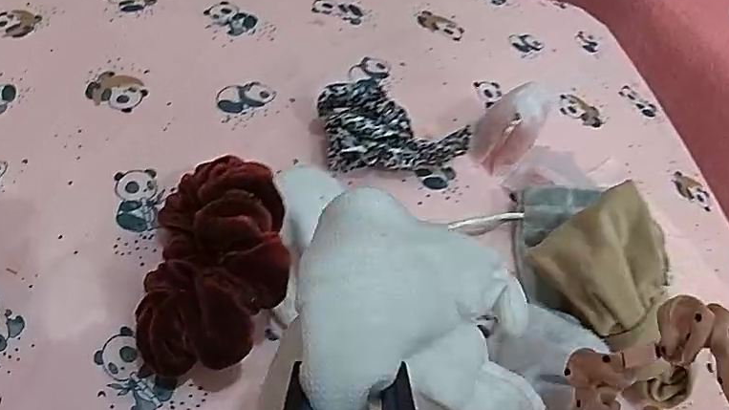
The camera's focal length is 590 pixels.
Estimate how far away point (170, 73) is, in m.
0.303
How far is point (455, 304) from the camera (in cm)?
12.2
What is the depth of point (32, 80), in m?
0.280
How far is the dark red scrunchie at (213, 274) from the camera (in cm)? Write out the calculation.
True span: about 8.0 cm
Edges: (196, 367), (243, 159)
Span in pixels = sqrt((243 - 196)^2 + (367 - 159)^2) = 213 px
Depth = focal length * true span / span in pixels = 590 * 8.0 / 213 = 22.2 cm
